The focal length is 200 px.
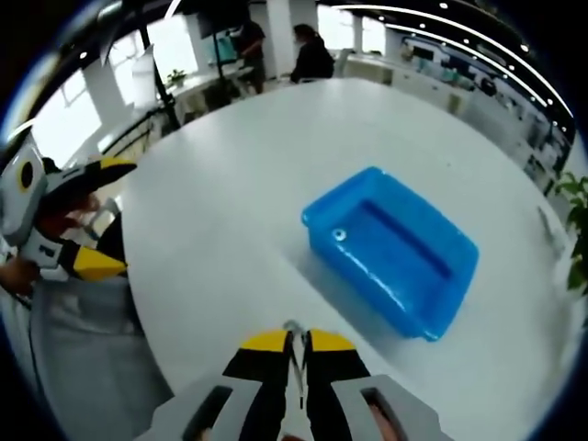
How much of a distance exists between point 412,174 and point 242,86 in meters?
2.093

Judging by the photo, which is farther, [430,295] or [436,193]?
[436,193]

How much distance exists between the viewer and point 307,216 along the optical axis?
0.179 m

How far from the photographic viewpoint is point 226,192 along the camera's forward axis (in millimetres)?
286

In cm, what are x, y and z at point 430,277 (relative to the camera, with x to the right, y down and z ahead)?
(15.6, 5.1, 18.5)

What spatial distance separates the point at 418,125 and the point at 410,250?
1.453ft

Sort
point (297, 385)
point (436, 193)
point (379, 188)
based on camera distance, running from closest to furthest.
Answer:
point (297, 385), point (379, 188), point (436, 193)

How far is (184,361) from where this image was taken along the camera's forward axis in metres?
0.151

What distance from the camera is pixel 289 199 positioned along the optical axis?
26.6 centimetres

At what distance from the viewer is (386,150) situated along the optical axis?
1.080 ft

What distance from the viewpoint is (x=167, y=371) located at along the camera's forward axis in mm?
141

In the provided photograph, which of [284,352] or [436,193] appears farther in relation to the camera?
[436,193]

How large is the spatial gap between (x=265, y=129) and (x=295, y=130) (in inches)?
2.88

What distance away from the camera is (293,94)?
565mm

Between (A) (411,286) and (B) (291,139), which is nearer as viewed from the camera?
(A) (411,286)

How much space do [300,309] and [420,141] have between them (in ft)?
1.461

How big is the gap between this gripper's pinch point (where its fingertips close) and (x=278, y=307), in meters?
0.066

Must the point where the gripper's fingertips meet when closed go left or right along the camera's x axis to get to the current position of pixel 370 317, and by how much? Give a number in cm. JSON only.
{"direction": "right", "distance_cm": 7.0}

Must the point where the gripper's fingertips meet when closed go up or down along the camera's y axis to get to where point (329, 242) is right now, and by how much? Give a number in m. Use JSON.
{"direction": "up", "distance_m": 0.055}

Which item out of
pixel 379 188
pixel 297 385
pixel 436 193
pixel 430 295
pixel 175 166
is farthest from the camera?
pixel 175 166

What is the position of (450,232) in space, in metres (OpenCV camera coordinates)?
(0.167, -0.001, 0.164)

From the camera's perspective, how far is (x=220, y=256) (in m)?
0.223

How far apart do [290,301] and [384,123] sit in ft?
1.545

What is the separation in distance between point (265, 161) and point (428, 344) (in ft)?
1.180

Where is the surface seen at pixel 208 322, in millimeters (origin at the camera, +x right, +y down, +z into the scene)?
(-95, 95, 178)

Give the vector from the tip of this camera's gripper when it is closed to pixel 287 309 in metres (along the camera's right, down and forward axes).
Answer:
(-0.014, 0.013, 0.059)

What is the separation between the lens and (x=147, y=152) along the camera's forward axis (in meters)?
0.448
